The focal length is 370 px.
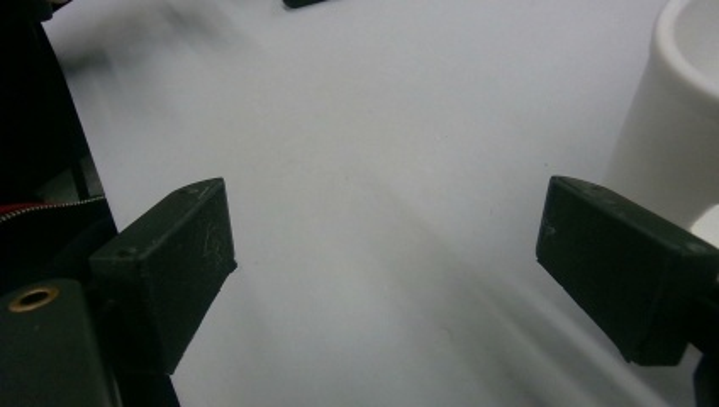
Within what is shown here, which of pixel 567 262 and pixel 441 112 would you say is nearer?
pixel 567 262

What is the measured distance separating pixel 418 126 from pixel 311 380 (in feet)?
0.43

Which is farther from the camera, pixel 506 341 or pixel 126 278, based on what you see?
pixel 506 341

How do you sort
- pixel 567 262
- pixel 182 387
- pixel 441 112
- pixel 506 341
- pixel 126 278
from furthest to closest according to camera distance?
pixel 441 112 → pixel 182 387 → pixel 506 341 → pixel 567 262 → pixel 126 278

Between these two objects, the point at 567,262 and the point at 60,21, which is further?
the point at 60,21

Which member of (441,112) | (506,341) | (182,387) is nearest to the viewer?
(506,341)

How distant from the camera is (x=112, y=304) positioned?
0.209ft

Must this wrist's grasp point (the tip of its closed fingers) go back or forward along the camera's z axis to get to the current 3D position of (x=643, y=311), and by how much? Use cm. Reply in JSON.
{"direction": "back", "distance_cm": 4.4}

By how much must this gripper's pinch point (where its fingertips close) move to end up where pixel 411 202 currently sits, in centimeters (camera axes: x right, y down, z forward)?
(1.6, -0.7, 6.0)

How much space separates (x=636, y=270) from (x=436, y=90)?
0.16 m

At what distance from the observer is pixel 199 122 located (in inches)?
9.87

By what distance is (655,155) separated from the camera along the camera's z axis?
0.08 meters

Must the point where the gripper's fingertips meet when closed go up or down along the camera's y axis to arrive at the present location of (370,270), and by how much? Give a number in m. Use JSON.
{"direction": "down", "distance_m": 0.023}

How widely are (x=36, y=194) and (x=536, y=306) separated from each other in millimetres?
1547

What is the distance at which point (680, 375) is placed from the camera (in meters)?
0.11

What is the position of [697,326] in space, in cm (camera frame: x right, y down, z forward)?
(5.9, 2.1, 6.3)

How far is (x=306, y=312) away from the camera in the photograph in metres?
0.16

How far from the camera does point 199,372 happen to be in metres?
0.16

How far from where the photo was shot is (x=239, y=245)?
7.34 inches

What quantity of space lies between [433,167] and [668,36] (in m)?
0.12

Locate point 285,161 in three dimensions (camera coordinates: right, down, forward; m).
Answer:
(-0.041, -0.023, 0.208)

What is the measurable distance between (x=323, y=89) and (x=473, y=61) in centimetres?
9.2

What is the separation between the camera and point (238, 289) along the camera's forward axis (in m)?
0.17

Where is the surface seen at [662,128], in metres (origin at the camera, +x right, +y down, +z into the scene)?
(0.060, -0.015, 0.073)

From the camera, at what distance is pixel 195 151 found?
0.770ft

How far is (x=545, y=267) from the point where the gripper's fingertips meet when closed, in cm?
4.5

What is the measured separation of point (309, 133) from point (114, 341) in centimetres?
16.5
